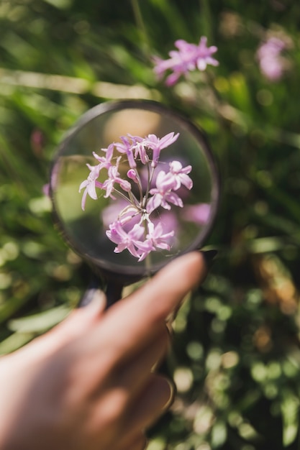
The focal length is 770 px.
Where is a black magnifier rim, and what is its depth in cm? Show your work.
Pixel: (166, 113)
Edge pixels: (124, 279), (149, 100)
Size in pixels = sqrt((149 - 124)^2 + (279 - 100)^2) = 181 px
Actual size: about 9.5 cm
Distance from the camera = focal length * actual size / size in pixels = 770 * 9.5 / 181 = 40.4 cm
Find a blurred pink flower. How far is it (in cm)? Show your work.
Pixel: (185, 60)
Edge pixels: (155, 72), (216, 47)
Size in pixels = sqrt((216 - 155)^2 + (72 - 47)^2) = 66 px
Actual size: about 4.0 cm
Distance from the camera = focal length * actual size / size in pixels = 770 * 4.0 / 66 = 46.7 cm
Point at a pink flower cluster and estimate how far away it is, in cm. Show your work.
Pixel: (147, 195)
Edge pixels: (137, 136), (141, 260)
Size in pixels = sqrt((141 - 137)^2 + (260 - 136)^2) = 124 px
Actual size: about 5.3 cm
Distance from the camera = focal length * actual size / size in pixels = 770 * 5.3 / 124 = 32.9 cm
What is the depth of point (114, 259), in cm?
38.9
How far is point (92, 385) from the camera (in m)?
0.318
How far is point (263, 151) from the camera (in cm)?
62.4
